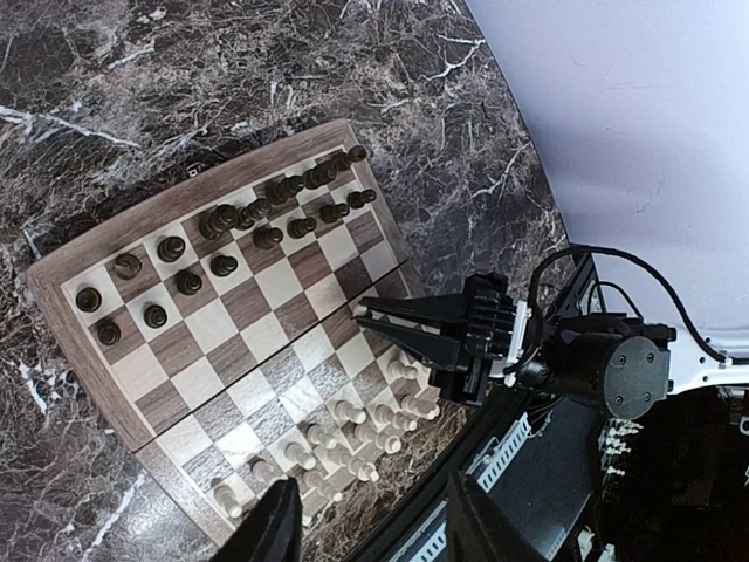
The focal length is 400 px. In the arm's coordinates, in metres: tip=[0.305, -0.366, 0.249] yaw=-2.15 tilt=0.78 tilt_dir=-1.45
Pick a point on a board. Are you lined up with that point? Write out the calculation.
Board: at (251, 362)
Spot straight below the gripper: (193, 375)
Offset right in the image: about 0.044 m
Offset up in the image: about 0.007 m
Image right, in the arm's axes = (cos(yaw), sin(yaw)) = (cos(-2.15), sin(-2.15)) = (-0.547, -0.837)
Image up, in the arm's axes = (-sin(yaw), cos(yaw)) = (0.837, -0.547)
Move = offset right * image right + offset up * image up = 0.044 * (-0.547, -0.837) + 0.007 * (0.837, -0.547) = (-0.018, -0.041) m
Target = tip + move = (0.305, -0.366) + (-0.018, -0.041) = (0.287, -0.407) m
Length of the move = sqrt((-0.018)^2 + (-0.041)^2) = 0.045 m
Lined up (within 0.02 m)? 0.045 >= 0.02, so no
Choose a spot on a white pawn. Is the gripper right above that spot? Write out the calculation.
White pawn: at (389, 444)
Spot straight below the gripper: (193, 375)
Offset right in the image: about 0.138 m
Offset up in the image: about -0.064 m
Image right, in the arm's axes = (cos(yaw), sin(yaw)) = (cos(-2.15), sin(-2.15)) = (-0.547, -0.837)
Image up, in the arm's axes = (-sin(yaw), cos(yaw)) = (0.837, -0.547)
Move = offset right * image right + offset up * image up = 0.138 * (-0.547, -0.837) + (-0.064) * (0.837, -0.547) = (-0.129, -0.080) m
Target = tip + move = (0.305, -0.366) + (-0.129, -0.080) = (0.176, -0.446) m
Length of the move = sqrt((-0.129)^2 + (-0.080)^2) = 0.152 m
Lined up (within 0.02 m)? 0.152 >= 0.02, so no
